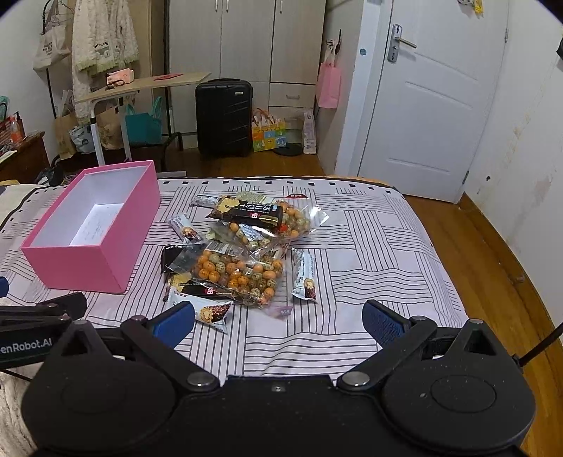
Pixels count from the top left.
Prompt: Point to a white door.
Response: (433, 105)

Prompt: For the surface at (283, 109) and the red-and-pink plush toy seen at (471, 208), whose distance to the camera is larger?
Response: no red-and-pink plush toy visible

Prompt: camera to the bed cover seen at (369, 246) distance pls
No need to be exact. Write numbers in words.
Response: four hundred ninety-four millimetres

